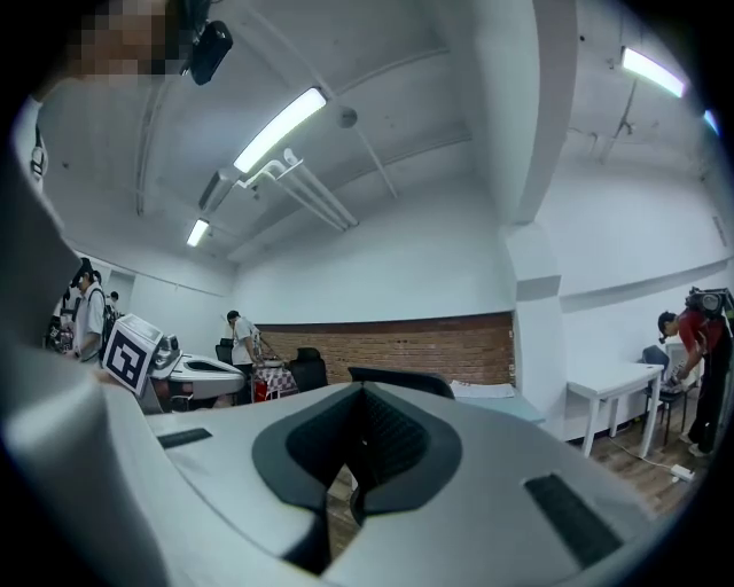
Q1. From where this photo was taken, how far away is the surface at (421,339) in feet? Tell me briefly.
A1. The camera is 5.1 ft from the surface at (421,339).

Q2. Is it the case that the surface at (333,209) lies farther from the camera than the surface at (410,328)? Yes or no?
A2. Yes

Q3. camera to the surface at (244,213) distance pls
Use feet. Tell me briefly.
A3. 7.5 ft.

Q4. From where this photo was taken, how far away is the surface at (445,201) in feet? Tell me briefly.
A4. Its depth is about 5.4 ft.

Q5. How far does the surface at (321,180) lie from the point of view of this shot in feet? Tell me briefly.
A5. Looks like 6.4 ft.

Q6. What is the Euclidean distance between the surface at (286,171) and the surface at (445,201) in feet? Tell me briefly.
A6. ~5.3 ft

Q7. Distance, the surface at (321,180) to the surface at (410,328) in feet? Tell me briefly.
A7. Roughly 6.8 ft in a straight line.

